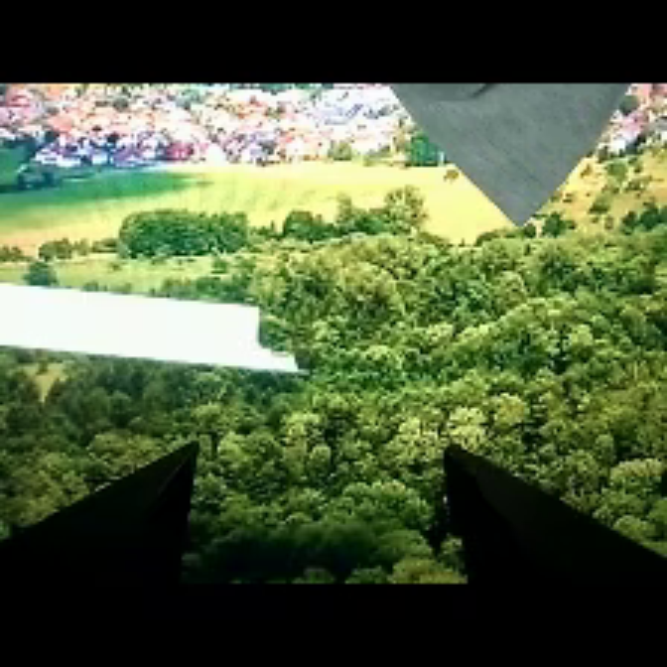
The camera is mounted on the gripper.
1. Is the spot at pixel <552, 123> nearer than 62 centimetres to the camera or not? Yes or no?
Yes
